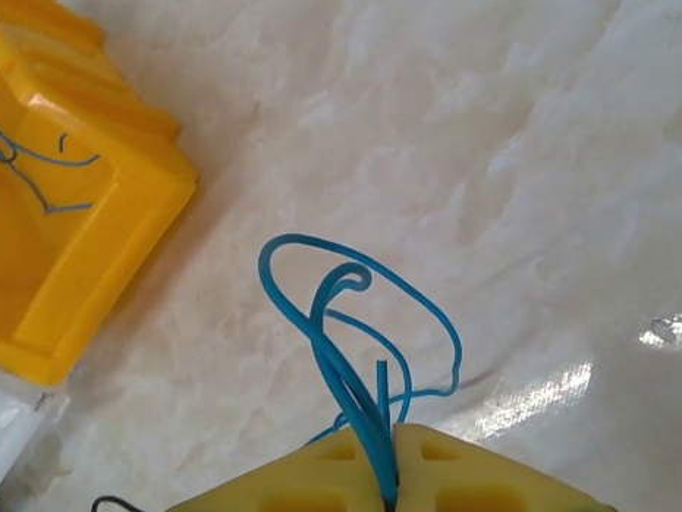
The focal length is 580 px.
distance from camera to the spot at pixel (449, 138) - 0.198 meters.
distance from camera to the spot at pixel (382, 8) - 0.218 meters.
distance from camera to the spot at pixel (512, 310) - 0.181 meters.
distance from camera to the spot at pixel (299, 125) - 0.237 meters.
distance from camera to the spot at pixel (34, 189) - 0.337 meters.
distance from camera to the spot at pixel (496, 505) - 0.071 meters.
